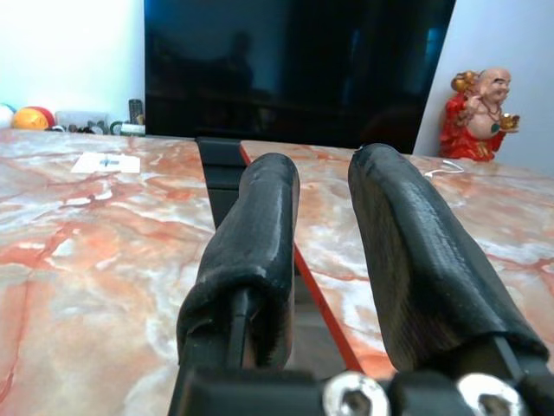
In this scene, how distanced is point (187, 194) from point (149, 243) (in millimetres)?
165

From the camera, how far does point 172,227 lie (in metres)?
0.414

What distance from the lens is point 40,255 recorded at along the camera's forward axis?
0.324 meters

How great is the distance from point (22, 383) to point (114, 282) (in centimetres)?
10.6

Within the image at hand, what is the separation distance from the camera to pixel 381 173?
0.081 m

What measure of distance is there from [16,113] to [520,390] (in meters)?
1.493

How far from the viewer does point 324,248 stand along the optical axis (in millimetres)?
390

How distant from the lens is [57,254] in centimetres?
32.9

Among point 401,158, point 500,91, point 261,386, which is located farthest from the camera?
point 500,91

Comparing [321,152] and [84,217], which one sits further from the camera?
[321,152]

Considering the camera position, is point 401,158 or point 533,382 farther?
point 401,158

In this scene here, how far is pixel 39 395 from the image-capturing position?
0.192 metres

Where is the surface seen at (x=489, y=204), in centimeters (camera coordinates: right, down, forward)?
(38.7, 1.1, 63.8)

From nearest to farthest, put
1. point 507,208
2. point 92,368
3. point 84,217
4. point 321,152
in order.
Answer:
point 92,368, point 84,217, point 507,208, point 321,152

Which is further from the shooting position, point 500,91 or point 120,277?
point 500,91

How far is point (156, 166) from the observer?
64.0cm

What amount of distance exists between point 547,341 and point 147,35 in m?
1.173

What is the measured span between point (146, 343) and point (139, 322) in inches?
0.90

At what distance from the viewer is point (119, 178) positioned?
556mm

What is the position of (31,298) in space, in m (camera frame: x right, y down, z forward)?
(-0.191, 0.078, 0.267)

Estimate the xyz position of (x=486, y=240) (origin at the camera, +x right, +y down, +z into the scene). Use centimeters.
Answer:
(27.7, 5.6, 46.4)

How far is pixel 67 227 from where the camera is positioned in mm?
382
